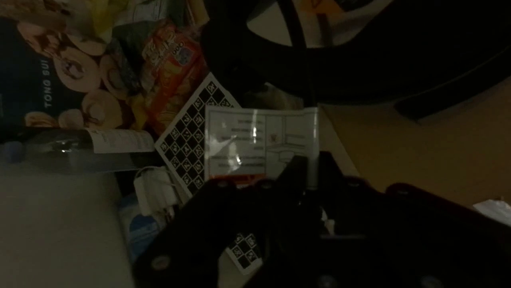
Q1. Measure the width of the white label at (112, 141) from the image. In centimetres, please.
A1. 4.5cm.

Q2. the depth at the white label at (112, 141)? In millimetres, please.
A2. 518mm.

